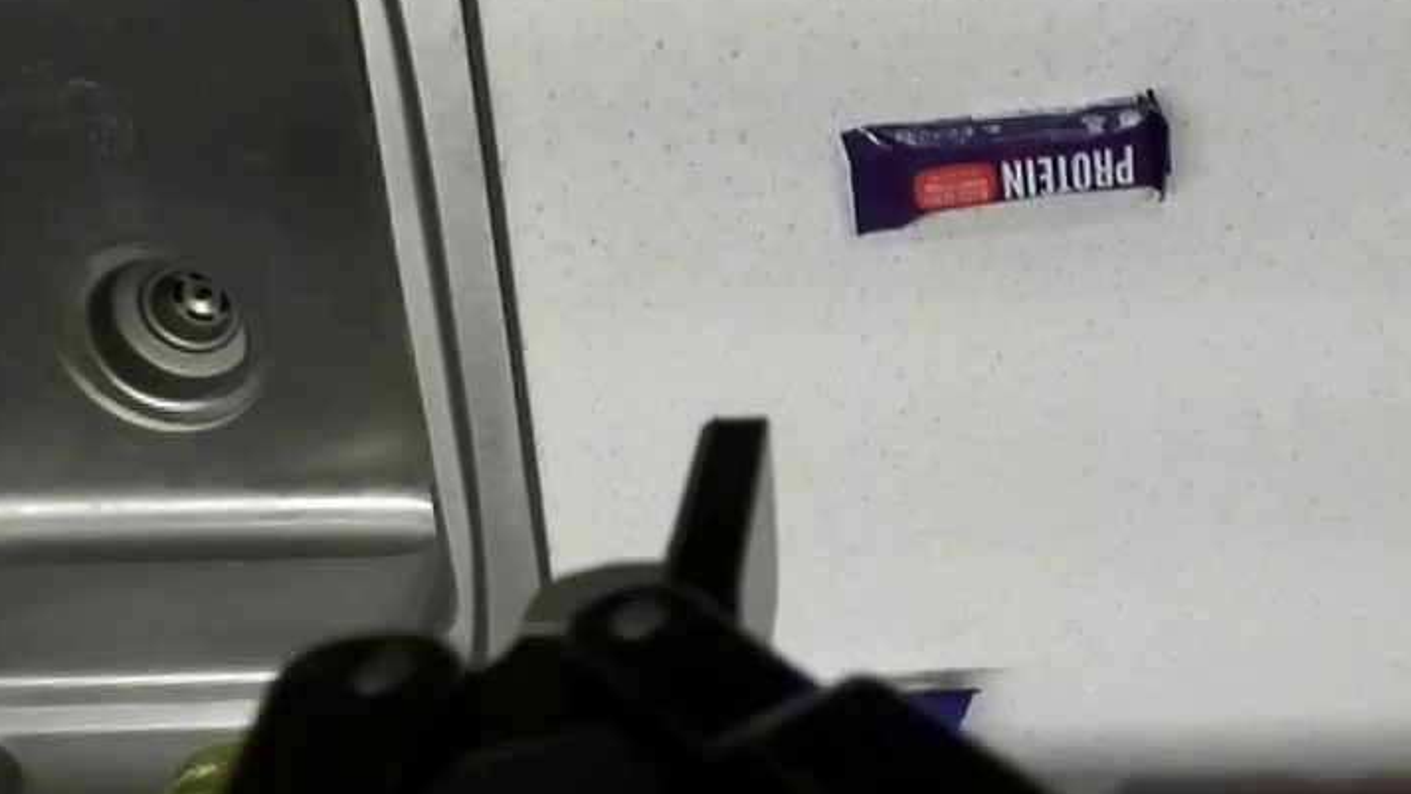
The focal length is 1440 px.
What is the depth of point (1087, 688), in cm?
76.8
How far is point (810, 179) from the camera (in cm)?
63.6
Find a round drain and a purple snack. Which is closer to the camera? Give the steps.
Round drain: pixel (159, 335), depth ≈ 83.1 cm
Purple snack: pixel (960, 163), depth ≈ 61.9 cm
Comparison: 61.9 < 83.1
Closer to the camera: purple snack
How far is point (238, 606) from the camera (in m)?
0.794
